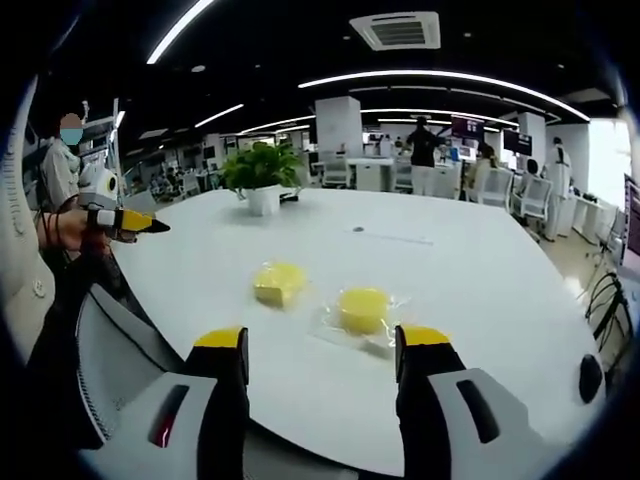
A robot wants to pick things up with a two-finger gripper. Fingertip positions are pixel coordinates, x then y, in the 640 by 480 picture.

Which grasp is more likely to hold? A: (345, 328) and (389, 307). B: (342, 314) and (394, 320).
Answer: A

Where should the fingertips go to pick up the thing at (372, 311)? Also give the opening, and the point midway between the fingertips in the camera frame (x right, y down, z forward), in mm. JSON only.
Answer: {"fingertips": [[336, 312], [388, 315]], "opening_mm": 90, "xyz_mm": [70, 132, 338]}

